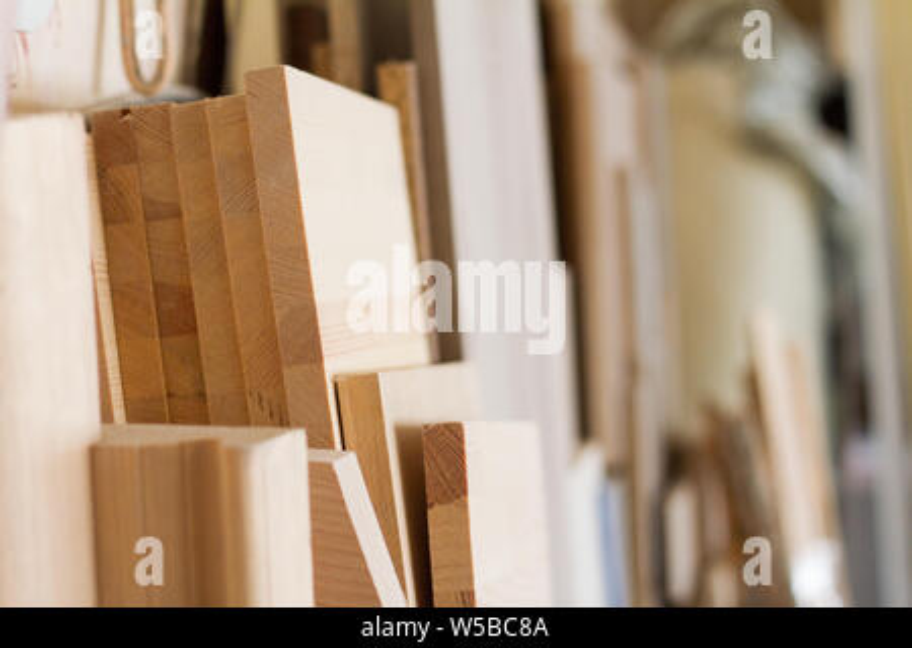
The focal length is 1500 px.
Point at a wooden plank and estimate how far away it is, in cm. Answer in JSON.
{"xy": [333, 237], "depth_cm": 98.8}
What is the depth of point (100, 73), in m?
0.988
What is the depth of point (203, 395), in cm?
98.0
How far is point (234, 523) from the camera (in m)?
0.801
